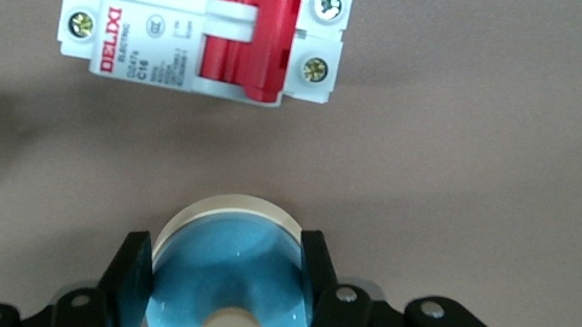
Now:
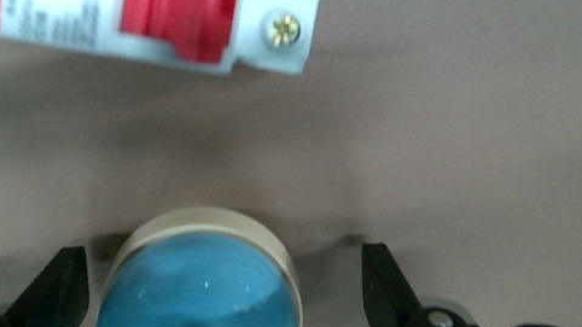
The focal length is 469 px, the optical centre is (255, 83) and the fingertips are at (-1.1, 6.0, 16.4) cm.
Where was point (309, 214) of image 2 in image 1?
[324, 204]
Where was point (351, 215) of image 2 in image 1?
[359, 202]
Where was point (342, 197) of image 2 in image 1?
[353, 192]
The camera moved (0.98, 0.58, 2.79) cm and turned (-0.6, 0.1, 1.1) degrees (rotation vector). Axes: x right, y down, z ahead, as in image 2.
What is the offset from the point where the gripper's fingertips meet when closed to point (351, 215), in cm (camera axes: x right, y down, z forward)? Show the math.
Match in image 1: (359, 202)
Lens distortion: too large to triangulate
Estimated depth ≈ 15.1 cm
Right of the camera = (x − centre x) × depth ÷ focal length = (351 − 255) × 15.1 ÷ 469 = 3.1 cm
Down from the camera = (y − centre y) × depth ÷ focal length = (215 − 83) × 15.1 ÷ 469 = 4.2 cm
From the fingertips = (right, down, depth) − fingertips = (3.1, 4.2, 15.1) − (-1.1, 6.0, 16.4) = (4.2, -1.8, -1.3) cm
Between the fingers? no
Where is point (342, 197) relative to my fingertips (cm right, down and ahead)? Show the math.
Match in image 1: (353, 192)
Lens distortion: small
Without the rotation = (353, 192) rotated by (0.6, -0.1, -1.1) degrees = (354, 185)
Parallax in x = 354 − 342 = 12 px
Pixels from centre = 354 − 255 = 99 px
Depth = (focal length × move right − pixels from centre × move ahead) ÷ parallax = (469 × 0.98 − 99 × 2.79) ÷ 12 = (459.62 − 276.21) ÷ 12 = 183.41 ÷ 12 = 15.3 cm
Right of the camera = (x − centre x) × depth ÷ focal length = (342 − 255) × 15.3 ÷ 469 = 2.8 cm
Down from the camera = (y − centre y) × depth ÷ focal length = (197 − 83) × 15.3 ÷ 469 = 3.7 cm
From the fingertips = (right, down, depth) − fingertips = (2.8, 3.7, 15.3) − (-1.1, 6.0, 16.4) = (3.9, -2.3, -1.1) cm
Between the fingers? no
